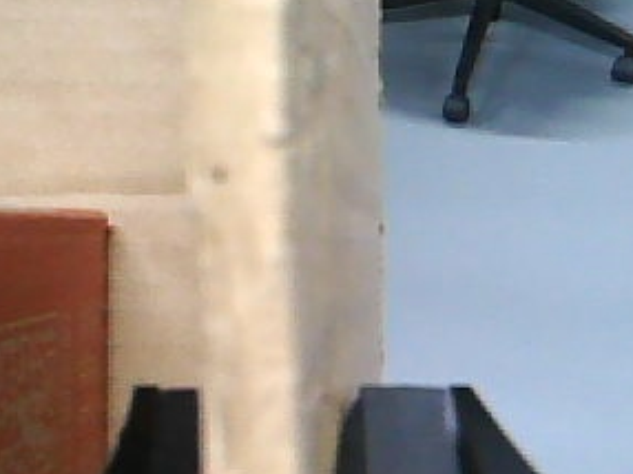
Question: the depth at point (353, 63)? Use mm. Just the number.
Answer: 117

Question: Which is the closer of the two, point (76, 91) or point (286, 464)?
Answer: point (286, 464)

Question: Would you say point (527, 67) sits under 3000 millimetres away from the camera?
Answer: Yes

Question: Give the 3D distance separating point (286, 464) and point (32, 127). Use mm. Just the number.
Answer: 214

Question: Between point (353, 63) and point (76, 91), how far is it? Use mm. Just the number.
Answer: 175

